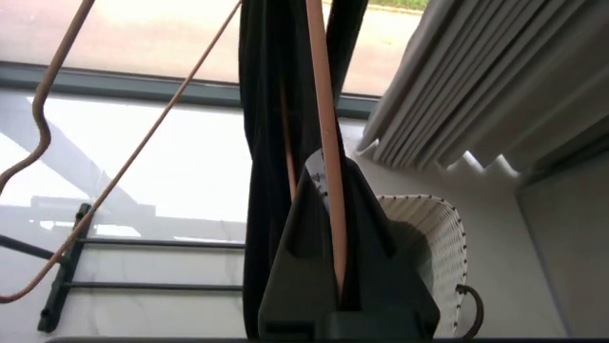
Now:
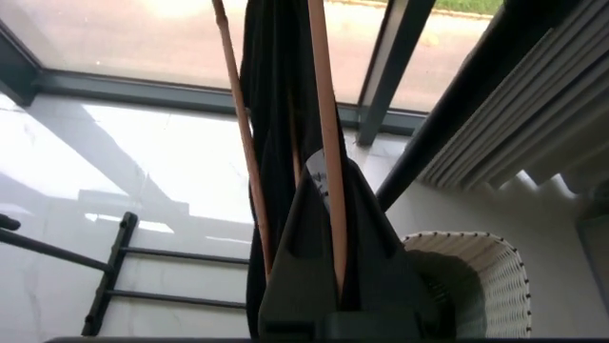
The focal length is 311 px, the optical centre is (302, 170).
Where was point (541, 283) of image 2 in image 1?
[487, 248]
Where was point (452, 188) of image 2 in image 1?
[406, 167]
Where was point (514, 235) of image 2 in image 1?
[462, 207]
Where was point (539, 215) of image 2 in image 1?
[483, 188]
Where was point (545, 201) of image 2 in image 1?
[488, 175]
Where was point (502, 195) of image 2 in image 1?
[451, 173]
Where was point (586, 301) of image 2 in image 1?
[524, 260]
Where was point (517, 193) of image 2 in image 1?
[463, 169]
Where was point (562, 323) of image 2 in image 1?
[505, 281]
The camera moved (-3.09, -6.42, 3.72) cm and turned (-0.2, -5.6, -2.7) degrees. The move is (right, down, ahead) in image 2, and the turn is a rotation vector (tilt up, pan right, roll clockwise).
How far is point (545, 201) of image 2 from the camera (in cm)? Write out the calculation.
Match in image 1: (488, 175)
Lens distortion: small
Corrected for the turn = (488, 175) rotated by (0.2, 5.6, 2.7) degrees = (531, 184)
Shift in y = 184 - 201 = -17 px
Pixels from centre = 184 - 170 = 14 px
Depth = (focal length * move down - pixels from centre * move ahead) / shift = (311 * (-6.42) - 14 * 3.72) / (-17) = (-1996.62 - 52.08) / (-17) = -2048.7 / (-17) = 120.5 cm
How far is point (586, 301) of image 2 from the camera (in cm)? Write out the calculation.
Match in image 1: (524, 260)
Lens distortion: small
Corrected for the turn = (524, 260) rotated by (0.2, 5.6, 2.7) degrees = (568, 278)
Shift in y = 278 - 301 = -23 px
Pixels from centre = 278 - 170 = 108 px
Depth = (focal length * move down - pixels from centre * move ahead) / shift = (311 * (-6.42) - 108 * 3.72) / (-23) = (-1996.62 - 401.76) / (-23) = -2398.38 / (-23) = 104.3 cm
